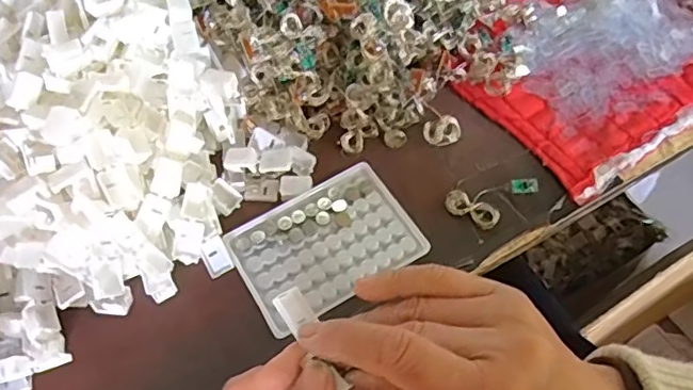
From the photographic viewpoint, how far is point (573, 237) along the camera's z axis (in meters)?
0.867

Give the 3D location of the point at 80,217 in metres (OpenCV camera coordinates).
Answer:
(-0.180, 0.015, 0.403)

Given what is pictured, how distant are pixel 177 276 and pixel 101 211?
7.6 cm

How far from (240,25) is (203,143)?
98mm

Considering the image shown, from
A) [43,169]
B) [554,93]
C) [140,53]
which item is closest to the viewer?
[43,169]

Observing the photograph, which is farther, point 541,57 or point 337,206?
point 541,57

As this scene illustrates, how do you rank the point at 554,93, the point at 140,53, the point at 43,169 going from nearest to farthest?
the point at 43,169 < the point at 140,53 < the point at 554,93

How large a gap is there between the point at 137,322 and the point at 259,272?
95 mm

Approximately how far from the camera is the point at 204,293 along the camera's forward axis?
1.440 ft

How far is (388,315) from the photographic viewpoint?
0.268 meters

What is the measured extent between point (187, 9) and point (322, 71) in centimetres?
11.8

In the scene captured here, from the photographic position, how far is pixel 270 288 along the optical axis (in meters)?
0.433

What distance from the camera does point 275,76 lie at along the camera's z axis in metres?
0.478

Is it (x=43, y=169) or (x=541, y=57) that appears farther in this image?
(x=541, y=57)

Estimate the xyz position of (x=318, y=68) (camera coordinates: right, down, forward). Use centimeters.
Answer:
(-2.4, -10.6, 49.9)

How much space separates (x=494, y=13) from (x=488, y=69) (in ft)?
0.225

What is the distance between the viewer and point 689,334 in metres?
1.000

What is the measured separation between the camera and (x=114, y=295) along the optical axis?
16.61 inches

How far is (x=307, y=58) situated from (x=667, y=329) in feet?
2.818

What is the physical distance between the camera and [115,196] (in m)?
0.416

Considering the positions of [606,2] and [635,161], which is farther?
[606,2]

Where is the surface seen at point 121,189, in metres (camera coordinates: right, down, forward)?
(-0.158, -0.004, 0.418)

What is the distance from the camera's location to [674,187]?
55.61 inches
